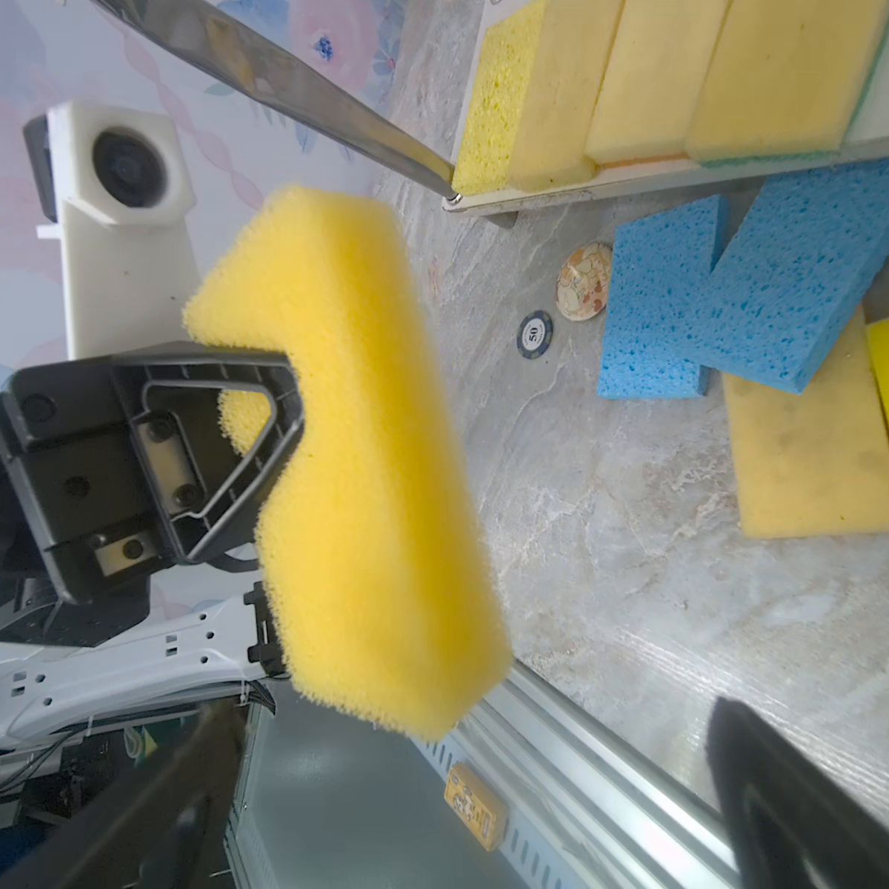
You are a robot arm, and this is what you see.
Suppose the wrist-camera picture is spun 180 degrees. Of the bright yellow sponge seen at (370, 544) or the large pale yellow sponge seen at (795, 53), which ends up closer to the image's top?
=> The bright yellow sponge.
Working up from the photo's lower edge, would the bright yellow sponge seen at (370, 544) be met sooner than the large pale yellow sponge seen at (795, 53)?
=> Yes.
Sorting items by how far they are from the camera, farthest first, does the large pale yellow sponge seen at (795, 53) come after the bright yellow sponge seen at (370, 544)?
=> No.
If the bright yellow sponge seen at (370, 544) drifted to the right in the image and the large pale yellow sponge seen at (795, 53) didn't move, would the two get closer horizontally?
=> Yes.
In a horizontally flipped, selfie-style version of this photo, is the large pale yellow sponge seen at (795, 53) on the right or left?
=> Left.
